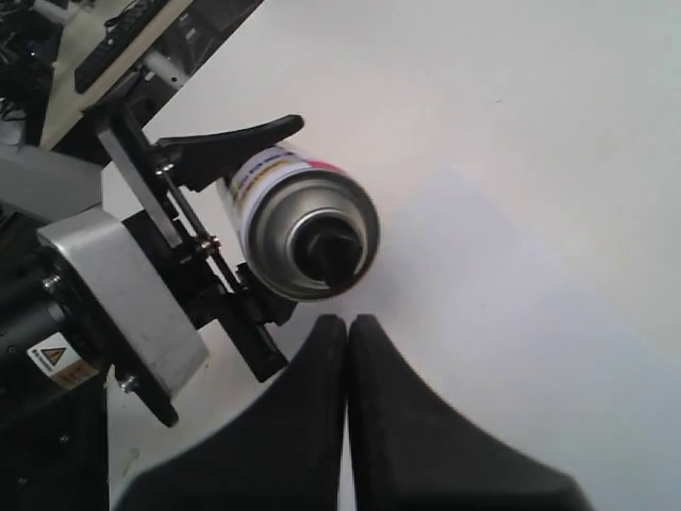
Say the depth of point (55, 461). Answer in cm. 52.8 cm.
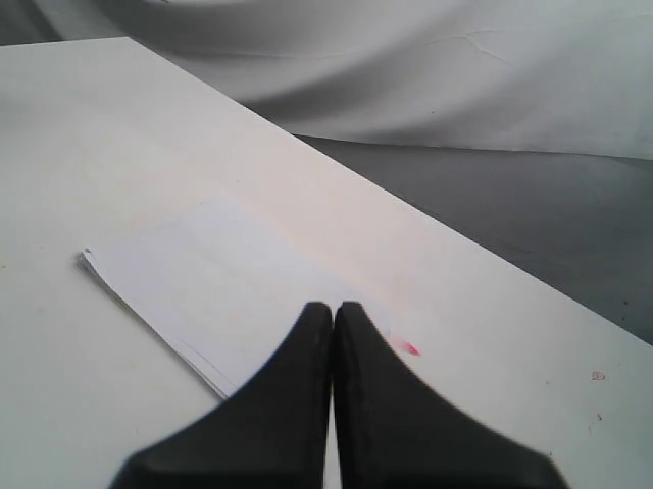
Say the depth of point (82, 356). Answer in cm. 47.8 cm.
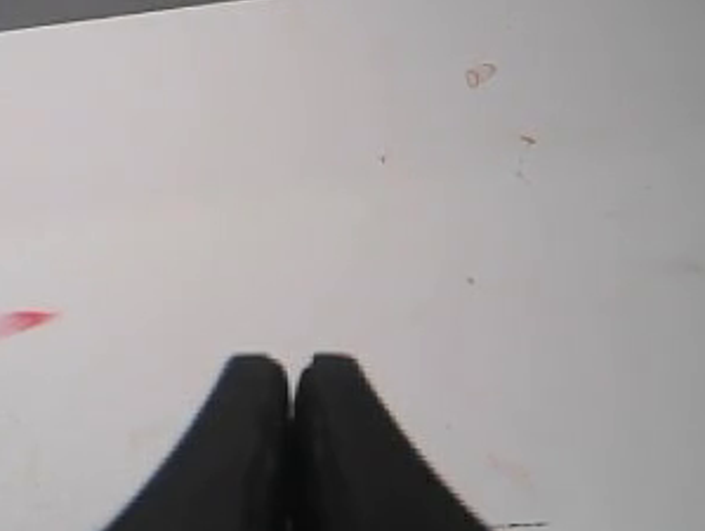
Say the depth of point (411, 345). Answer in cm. 41.2 cm.
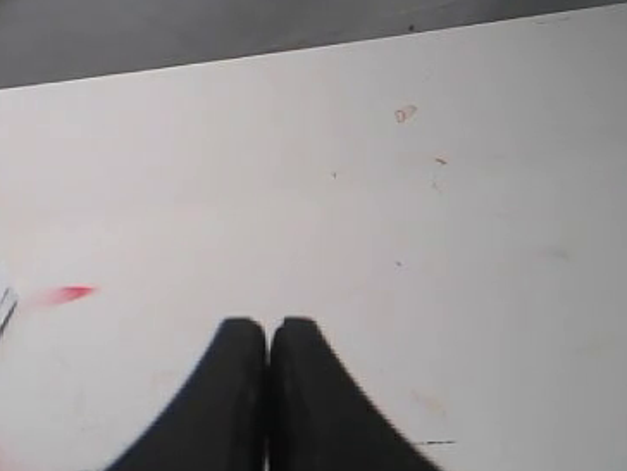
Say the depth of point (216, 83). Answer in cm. 64.8 cm.
